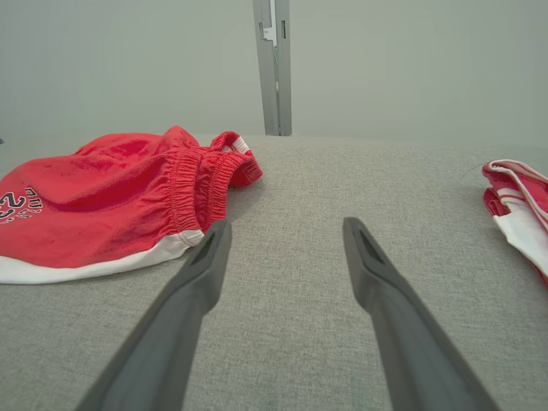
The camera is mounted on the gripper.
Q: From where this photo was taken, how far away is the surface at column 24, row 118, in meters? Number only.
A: 0.899
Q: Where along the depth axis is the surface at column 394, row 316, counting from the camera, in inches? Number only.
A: 2.7
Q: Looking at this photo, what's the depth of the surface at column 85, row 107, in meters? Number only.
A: 0.831
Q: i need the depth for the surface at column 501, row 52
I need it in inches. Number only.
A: 21.7
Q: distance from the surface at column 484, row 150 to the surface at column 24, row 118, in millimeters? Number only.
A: 1239
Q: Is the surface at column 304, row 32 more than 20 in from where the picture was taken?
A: yes
